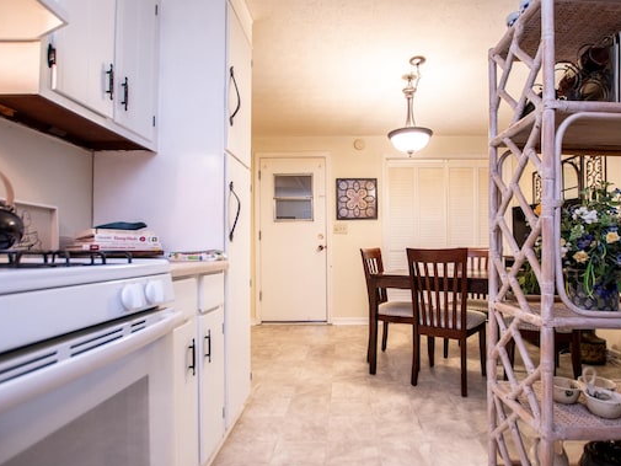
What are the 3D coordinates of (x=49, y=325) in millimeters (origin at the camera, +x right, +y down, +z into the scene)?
(-427, 153, 598)

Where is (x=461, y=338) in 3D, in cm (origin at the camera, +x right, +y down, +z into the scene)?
(101, 70, 213)

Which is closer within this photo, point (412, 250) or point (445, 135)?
point (412, 250)

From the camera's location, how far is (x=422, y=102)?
10.8 feet

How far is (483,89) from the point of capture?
2948mm

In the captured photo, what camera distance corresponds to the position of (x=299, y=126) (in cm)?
405

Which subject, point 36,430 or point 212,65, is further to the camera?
point 212,65

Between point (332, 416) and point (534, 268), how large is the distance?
1.44m

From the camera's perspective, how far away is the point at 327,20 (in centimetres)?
213

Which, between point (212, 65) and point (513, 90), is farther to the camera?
point (513, 90)

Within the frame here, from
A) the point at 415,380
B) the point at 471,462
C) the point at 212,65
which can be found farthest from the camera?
the point at 415,380

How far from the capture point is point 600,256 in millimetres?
1001

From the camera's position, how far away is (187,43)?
174cm

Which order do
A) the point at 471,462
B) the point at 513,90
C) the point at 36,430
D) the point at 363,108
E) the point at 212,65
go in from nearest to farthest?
1. the point at 36,430
2. the point at 471,462
3. the point at 212,65
4. the point at 513,90
5. the point at 363,108

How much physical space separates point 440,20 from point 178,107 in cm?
166

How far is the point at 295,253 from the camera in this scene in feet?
14.3

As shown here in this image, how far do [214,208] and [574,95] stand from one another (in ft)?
5.04

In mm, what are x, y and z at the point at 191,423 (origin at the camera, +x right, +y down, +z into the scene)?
(-440, 716, 1293)

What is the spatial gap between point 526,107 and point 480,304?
191cm

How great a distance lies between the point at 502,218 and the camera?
4.14 ft

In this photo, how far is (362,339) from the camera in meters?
3.49

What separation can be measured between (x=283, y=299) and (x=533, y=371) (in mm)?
3522

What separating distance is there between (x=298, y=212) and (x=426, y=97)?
2021 millimetres
